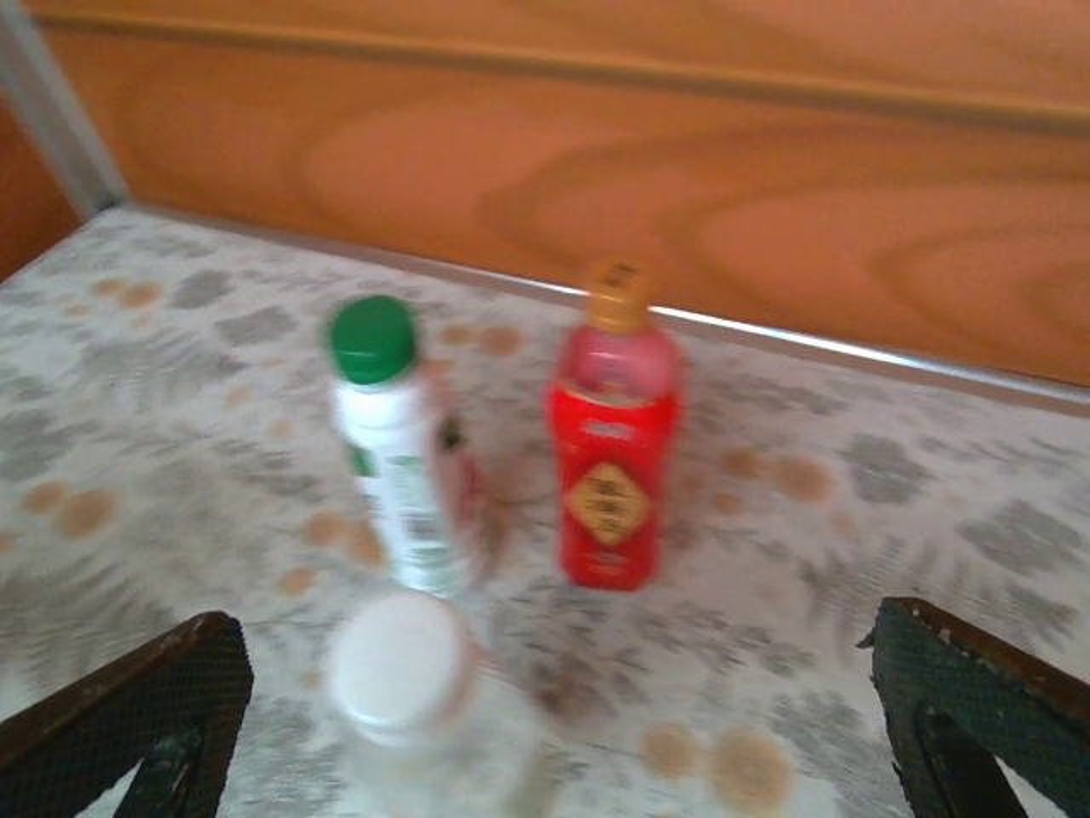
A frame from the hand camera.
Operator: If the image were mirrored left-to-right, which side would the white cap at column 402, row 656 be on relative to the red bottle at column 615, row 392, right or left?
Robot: right
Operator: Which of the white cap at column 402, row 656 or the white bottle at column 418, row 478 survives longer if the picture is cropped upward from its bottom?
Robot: the white bottle
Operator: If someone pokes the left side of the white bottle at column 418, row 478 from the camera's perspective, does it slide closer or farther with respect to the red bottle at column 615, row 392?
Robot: closer
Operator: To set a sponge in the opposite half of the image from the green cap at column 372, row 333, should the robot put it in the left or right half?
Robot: right
